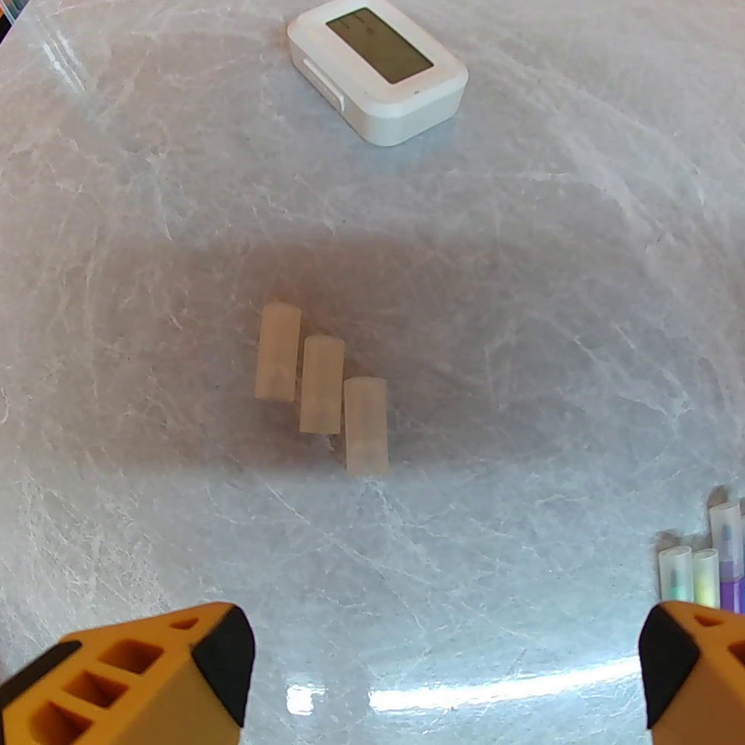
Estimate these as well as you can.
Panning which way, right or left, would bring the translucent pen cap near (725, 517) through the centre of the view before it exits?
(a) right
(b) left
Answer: (a) right
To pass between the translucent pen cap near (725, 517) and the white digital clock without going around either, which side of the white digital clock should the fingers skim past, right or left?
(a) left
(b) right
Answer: (b) right
